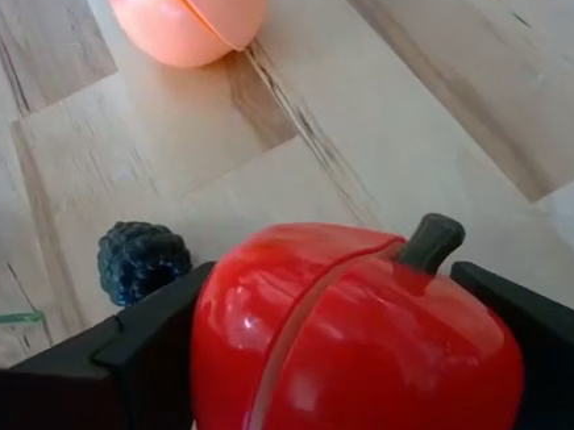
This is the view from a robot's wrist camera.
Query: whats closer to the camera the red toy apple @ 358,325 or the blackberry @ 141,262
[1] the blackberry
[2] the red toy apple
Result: 2
